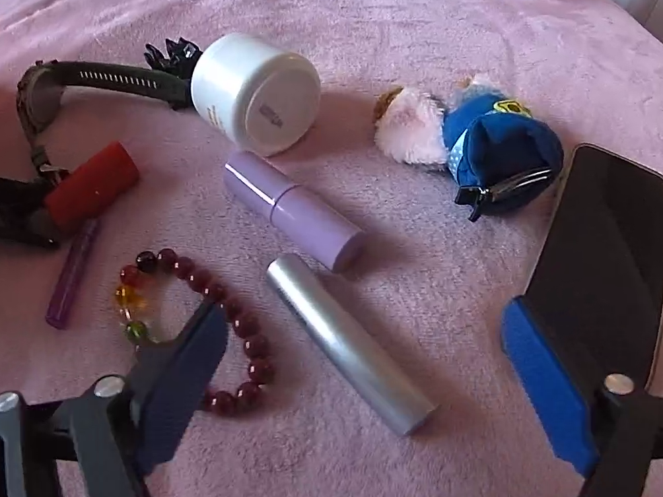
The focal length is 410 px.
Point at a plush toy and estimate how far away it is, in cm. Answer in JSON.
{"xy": [500, 156], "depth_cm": 16.4}
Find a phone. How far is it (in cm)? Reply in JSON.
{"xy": [599, 278], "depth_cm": 16.2}
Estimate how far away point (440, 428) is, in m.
0.123
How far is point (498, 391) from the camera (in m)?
0.134
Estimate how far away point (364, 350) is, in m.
0.133
